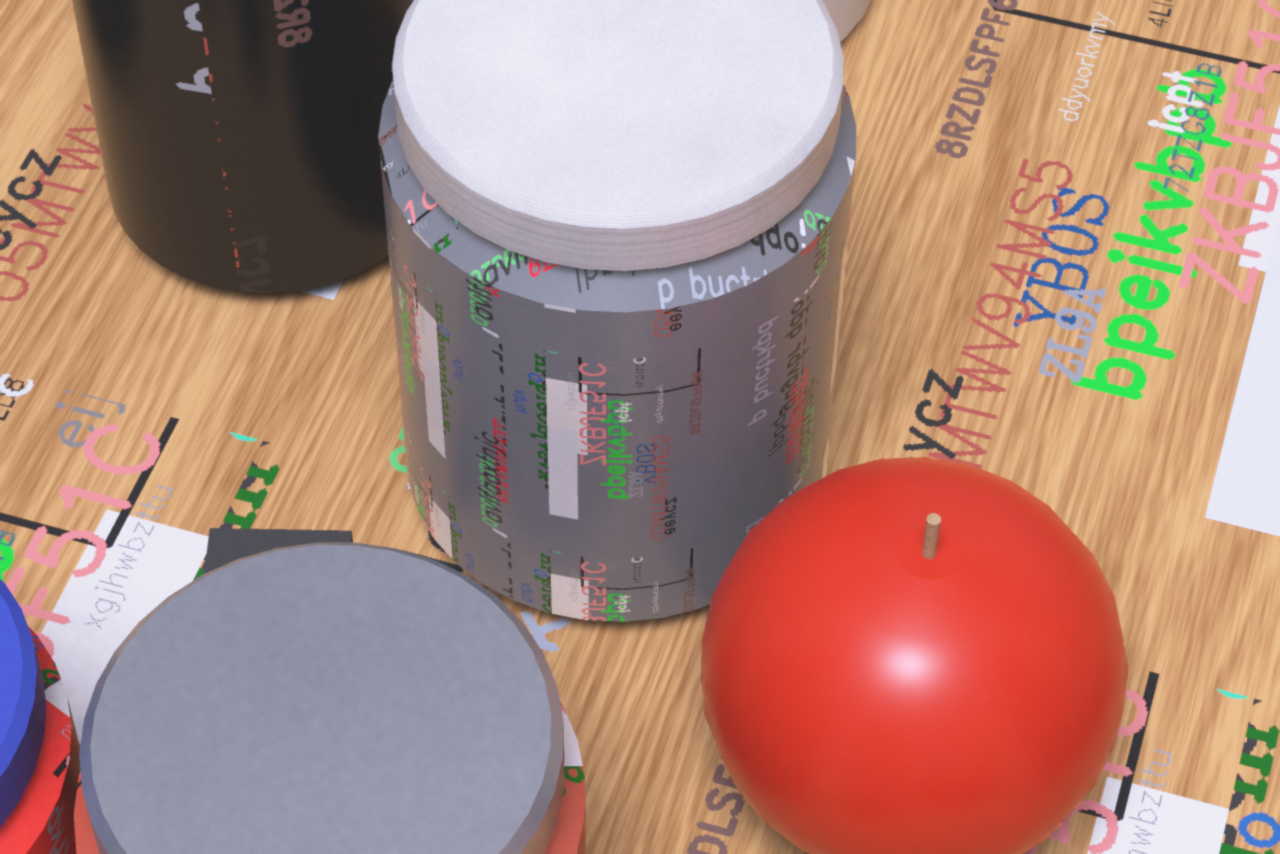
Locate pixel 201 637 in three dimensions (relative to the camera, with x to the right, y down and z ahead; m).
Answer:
(-0.071, 0.034, 0.490)

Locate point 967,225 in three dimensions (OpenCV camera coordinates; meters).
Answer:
(0.074, -0.045, 0.680)

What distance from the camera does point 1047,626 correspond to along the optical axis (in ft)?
1.74

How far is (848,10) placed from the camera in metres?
0.70

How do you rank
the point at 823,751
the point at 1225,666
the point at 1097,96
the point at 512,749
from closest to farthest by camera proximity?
the point at 512,749 → the point at 823,751 → the point at 1225,666 → the point at 1097,96

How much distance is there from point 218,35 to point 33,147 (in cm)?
11.2

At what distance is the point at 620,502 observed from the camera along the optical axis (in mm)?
574

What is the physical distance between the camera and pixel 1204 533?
62.7 centimetres

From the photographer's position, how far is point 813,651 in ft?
1.74

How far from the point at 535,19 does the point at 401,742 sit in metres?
0.14

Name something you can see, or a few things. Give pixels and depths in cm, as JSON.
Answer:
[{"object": "jar", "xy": [614, 284], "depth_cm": 52.9}]

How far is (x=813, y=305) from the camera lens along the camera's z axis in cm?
55.8

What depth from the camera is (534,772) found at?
1.557 feet

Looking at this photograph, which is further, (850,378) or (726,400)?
(850,378)

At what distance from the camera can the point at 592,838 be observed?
0.58m

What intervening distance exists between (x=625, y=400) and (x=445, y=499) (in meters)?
0.07

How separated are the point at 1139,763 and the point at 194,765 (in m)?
0.21

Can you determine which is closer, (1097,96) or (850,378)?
(850,378)
